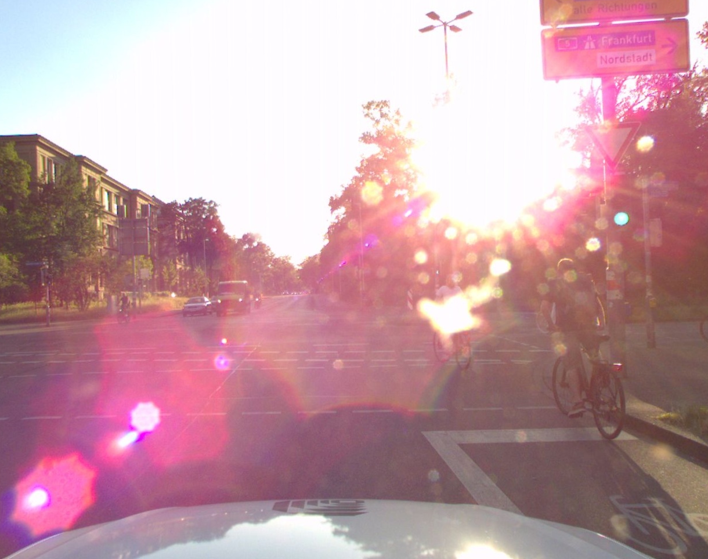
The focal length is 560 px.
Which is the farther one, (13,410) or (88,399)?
(88,399)

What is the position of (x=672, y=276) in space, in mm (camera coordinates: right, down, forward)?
(20637, -147, 38838)

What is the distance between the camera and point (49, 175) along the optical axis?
43.5 m

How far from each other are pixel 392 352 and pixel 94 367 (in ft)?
21.7

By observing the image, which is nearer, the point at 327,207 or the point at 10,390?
the point at 10,390

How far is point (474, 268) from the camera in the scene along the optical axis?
42.5m

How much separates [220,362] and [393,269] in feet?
111

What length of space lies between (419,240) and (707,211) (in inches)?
718

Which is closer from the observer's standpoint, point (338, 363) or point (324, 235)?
point (338, 363)

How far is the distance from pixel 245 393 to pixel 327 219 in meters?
48.0

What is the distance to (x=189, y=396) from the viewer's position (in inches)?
316

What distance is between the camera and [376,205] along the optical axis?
46.4 meters

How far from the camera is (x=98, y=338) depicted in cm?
1896

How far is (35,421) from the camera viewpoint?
6.63 meters

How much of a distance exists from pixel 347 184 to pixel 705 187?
90.7ft

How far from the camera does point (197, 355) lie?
44.6ft

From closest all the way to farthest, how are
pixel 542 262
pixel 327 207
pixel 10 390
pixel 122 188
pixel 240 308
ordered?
1. pixel 10 390
2. pixel 240 308
3. pixel 542 262
4. pixel 327 207
5. pixel 122 188

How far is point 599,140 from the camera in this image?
9252 millimetres

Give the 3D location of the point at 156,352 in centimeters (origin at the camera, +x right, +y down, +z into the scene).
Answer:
(-518, 189, 1420)

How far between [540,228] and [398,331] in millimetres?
28028

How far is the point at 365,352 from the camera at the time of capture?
13.3m

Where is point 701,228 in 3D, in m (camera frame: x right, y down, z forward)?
(20.73, -3.00, 35.81)

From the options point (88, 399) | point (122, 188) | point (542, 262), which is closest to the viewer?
point (88, 399)
